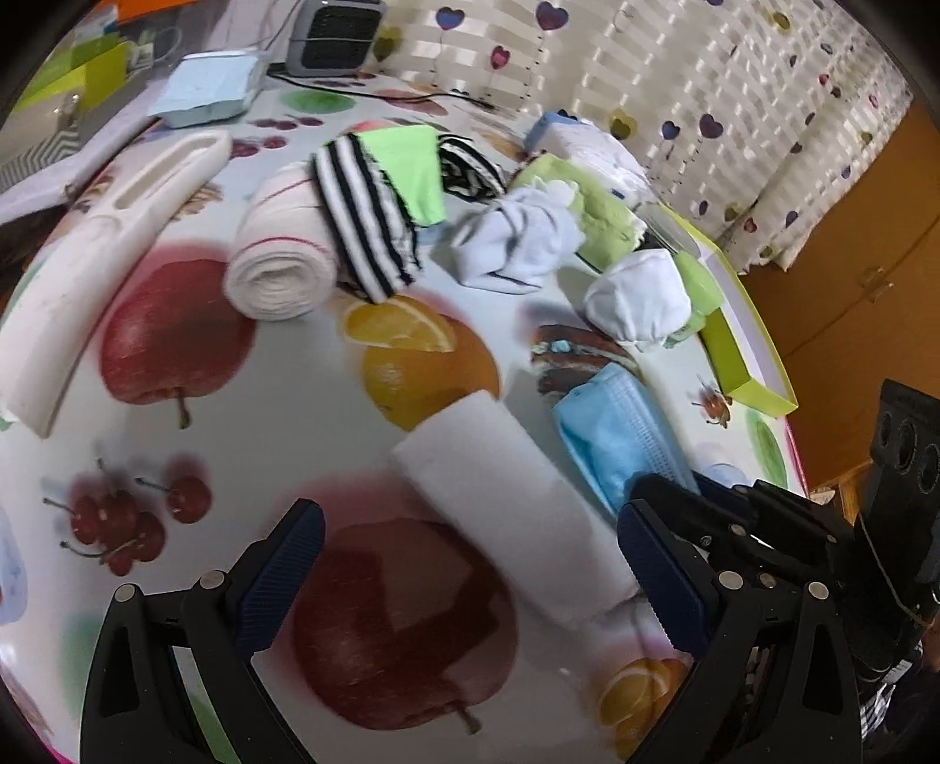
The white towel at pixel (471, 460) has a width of 4 cm.
